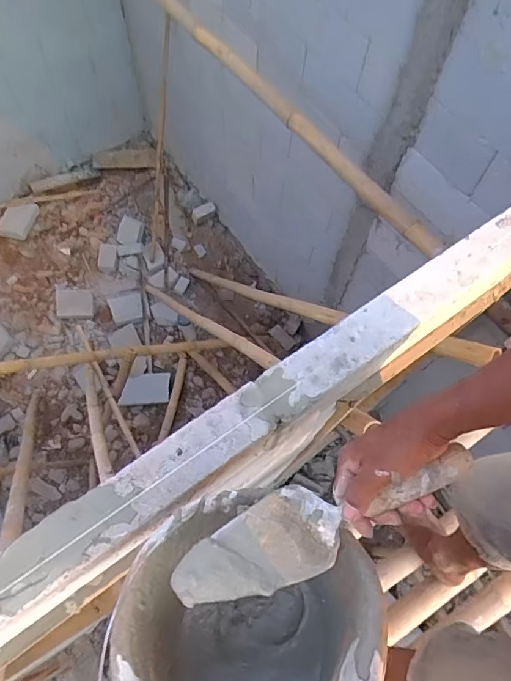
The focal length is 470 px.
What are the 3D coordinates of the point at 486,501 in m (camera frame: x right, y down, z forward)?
(0.349, 0.243, 0.707)

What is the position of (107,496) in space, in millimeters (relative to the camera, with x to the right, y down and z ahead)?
(-193, 204, 612)

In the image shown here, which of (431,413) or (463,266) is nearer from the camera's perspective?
(431,413)

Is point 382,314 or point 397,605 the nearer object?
point 382,314

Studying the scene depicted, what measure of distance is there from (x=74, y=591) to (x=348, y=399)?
0.58 metres

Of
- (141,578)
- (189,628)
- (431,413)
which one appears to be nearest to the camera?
(431,413)

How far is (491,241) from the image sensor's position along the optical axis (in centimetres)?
81.2

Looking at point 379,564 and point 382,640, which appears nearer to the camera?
point 382,640

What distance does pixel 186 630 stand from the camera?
0.55 meters

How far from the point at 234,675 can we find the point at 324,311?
148.8cm

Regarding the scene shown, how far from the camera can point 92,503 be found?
60.5 cm

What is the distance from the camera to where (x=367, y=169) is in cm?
211.2

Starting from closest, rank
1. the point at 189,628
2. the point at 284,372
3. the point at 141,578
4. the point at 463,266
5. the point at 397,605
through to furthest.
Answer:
the point at 141,578 → the point at 189,628 → the point at 284,372 → the point at 463,266 → the point at 397,605

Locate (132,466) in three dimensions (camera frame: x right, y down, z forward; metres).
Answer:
(-0.166, 0.171, 0.636)

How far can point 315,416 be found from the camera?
0.90 metres

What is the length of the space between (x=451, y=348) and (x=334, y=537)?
87.7 centimetres

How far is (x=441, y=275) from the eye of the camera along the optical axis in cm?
76.6

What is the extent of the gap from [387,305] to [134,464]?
45.2 centimetres

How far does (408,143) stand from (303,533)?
69.44 inches

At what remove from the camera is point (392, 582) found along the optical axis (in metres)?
1.06

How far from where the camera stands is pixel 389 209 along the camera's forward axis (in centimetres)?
165.6

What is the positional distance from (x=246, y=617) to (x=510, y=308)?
1.23 m

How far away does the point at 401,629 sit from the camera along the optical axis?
1.00 m
